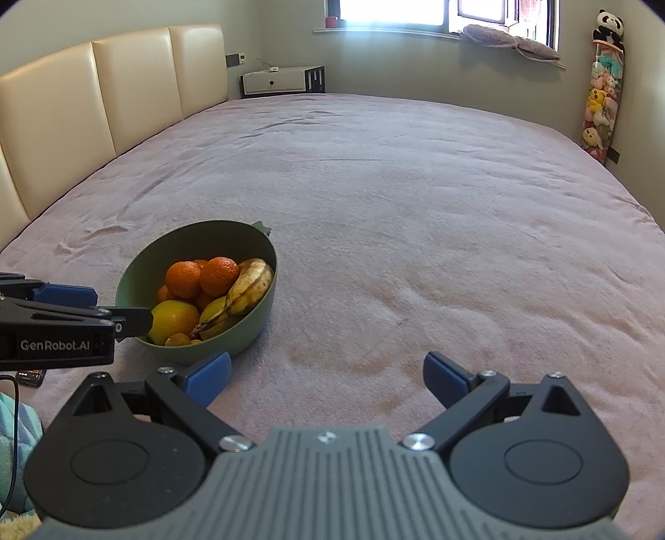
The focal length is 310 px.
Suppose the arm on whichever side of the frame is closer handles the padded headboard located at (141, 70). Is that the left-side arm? Yes
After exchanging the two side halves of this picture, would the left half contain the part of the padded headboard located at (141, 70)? No
